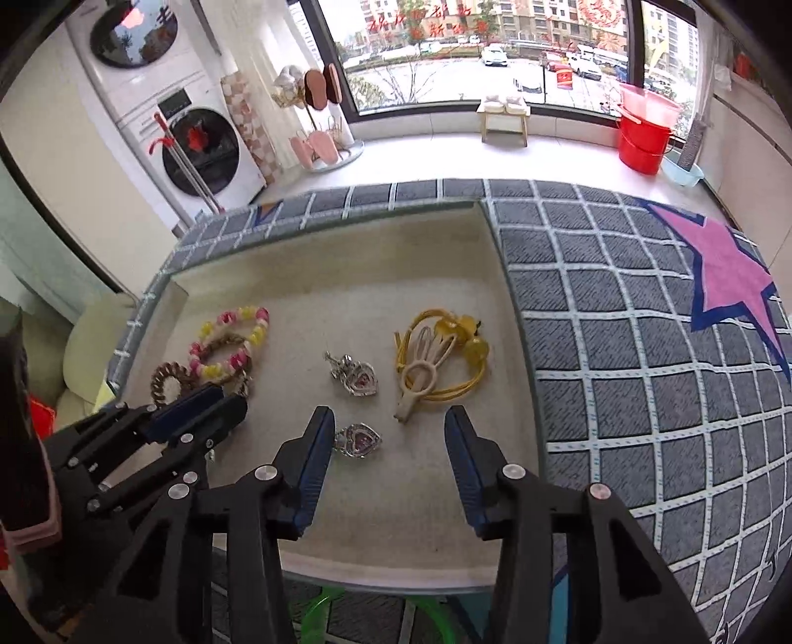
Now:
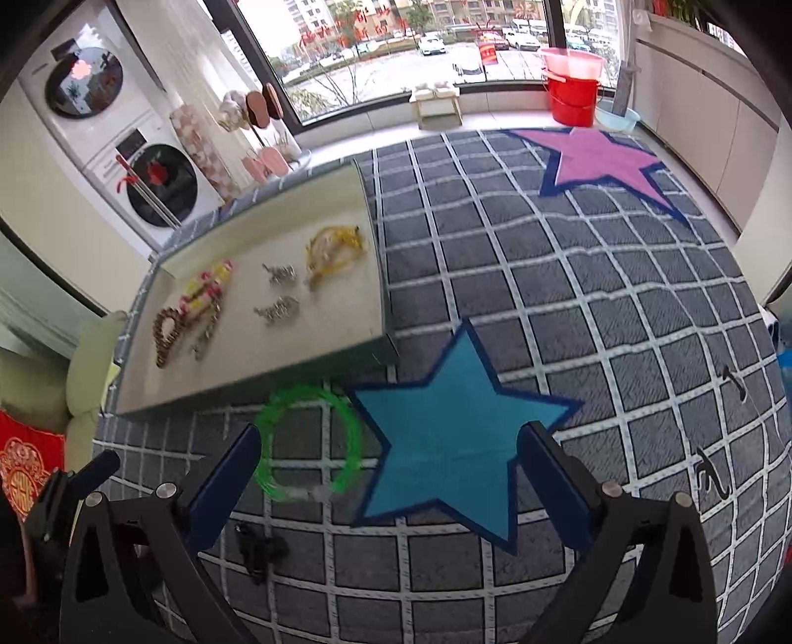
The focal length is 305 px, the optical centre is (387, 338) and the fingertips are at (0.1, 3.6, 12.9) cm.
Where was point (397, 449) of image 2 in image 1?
out of view
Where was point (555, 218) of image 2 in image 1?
[707, 370]
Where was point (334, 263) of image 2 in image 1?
[443, 387]
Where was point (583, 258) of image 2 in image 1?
[721, 433]
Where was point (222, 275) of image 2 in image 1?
[255, 335]
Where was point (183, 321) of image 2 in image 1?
[193, 384]
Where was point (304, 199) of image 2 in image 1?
[392, 240]
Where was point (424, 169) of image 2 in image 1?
[561, 239]
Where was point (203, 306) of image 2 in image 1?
[222, 376]
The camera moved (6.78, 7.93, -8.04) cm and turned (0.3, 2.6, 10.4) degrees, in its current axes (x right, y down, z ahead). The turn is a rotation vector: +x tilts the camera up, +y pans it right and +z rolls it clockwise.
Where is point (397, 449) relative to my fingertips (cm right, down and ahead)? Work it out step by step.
Match in image 1: out of view, so can't triangulate
Estimated depth ≈ 16.1 cm
Right of the camera ≈ 0.5 cm
Down from the camera ≈ 6.1 cm
From the fingertips = (right, down, depth) - fingertips = (0.5, 6.1, 16.1) - (0.1, 3.6, 12.9) = (0.4, 2.5, 3.2) cm
Would closing now pinch that exact spot? no
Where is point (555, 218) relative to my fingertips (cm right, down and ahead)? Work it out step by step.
Match in image 1: (707, 370)
Lens distortion: too large to triangulate
Estimated depth ≈ 20.3 cm
Right of the camera ≈ 13.4 cm
Down from the camera ≈ -9.6 cm
From the fingertips = (right, down, depth) - fingertips = (13.4, -9.6, 20.3) - (0.1, 3.6, 12.9) = (13.3, -13.2, 7.4) cm
Would closing now pinch that exact spot? no
